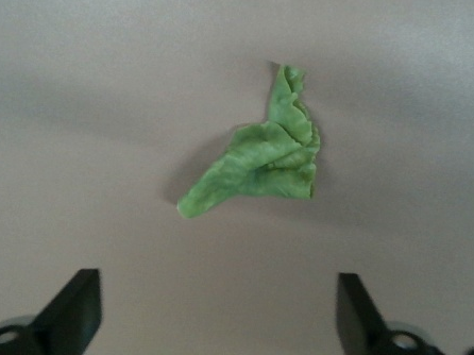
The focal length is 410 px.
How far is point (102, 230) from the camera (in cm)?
34.0
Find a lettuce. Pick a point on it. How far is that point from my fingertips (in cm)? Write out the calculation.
Where the fingertips would meet: pixel (219, 294), depth ≈ 16.4 cm
Lettuce: pixel (265, 156), depth ≈ 30.5 cm
Forward = object depth − fingertip depth = 30.5 − 16.4 = 14.1 cm
Right of the fingertips ≈ 2.5 cm
Down from the fingertips ≈ -4.9 cm
Distance = √(forward² + right² + down²) = √(14.1² + 2.5² + (-4.9)²) = 15.1 cm
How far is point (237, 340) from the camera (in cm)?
37.3
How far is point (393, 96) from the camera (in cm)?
31.2
